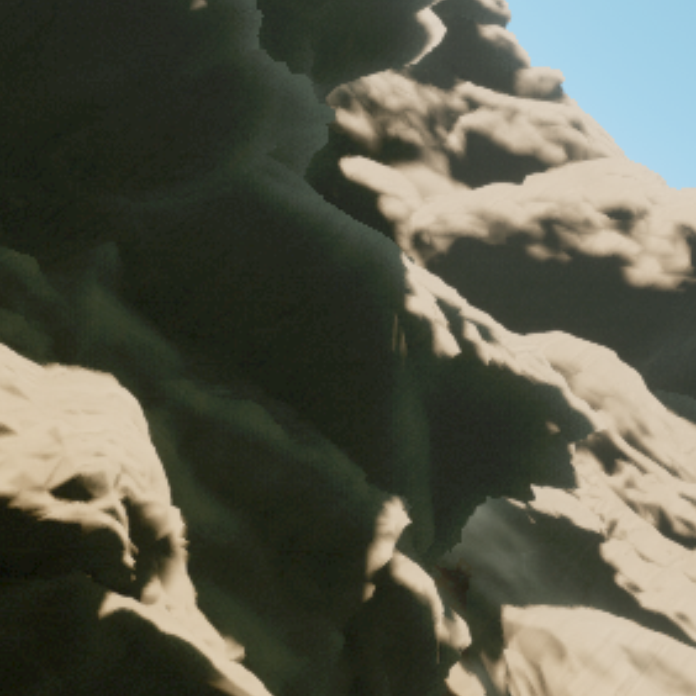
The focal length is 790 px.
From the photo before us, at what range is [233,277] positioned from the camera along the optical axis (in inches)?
1404

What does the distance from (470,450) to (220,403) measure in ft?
64.1

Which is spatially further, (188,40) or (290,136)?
(290,136)

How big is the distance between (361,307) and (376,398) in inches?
171

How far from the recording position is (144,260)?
3385 centimetres

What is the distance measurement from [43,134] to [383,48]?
139 ft

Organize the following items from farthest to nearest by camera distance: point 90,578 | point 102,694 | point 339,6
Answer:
point 339,6, point 102,694, point 90,578

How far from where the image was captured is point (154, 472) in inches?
891

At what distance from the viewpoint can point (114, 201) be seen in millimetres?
34260

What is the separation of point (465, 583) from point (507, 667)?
37.6 feet

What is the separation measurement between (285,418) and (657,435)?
1878 inches

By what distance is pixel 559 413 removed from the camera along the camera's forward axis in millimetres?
48992

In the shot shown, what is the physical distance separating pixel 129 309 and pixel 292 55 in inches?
1126

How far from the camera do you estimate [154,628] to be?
20.7 meters

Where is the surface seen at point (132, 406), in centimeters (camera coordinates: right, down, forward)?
(-638, 148, 2345)

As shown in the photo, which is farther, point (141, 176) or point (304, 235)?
point (304, 235)

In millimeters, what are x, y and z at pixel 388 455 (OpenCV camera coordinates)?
(1757, 4651, 39928)

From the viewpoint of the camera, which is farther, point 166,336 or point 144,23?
point 166,336

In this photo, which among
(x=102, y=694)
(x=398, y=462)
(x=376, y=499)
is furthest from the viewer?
(x=398, y=462)

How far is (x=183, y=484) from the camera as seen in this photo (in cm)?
2617

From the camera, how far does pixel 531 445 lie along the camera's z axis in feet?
155

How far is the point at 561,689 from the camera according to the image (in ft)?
170

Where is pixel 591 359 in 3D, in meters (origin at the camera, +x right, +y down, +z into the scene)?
(22.12, 0.13, 76.59)
